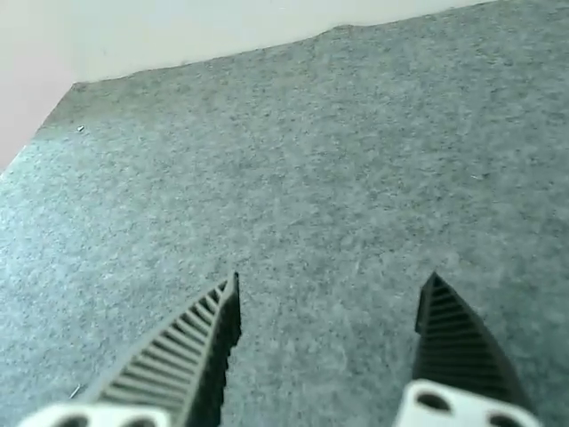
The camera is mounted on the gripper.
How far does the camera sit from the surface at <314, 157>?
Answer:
12.4 inches
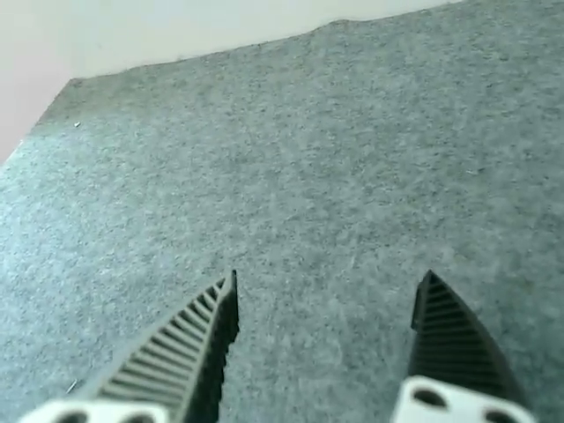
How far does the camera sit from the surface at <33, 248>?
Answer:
13.2 inches
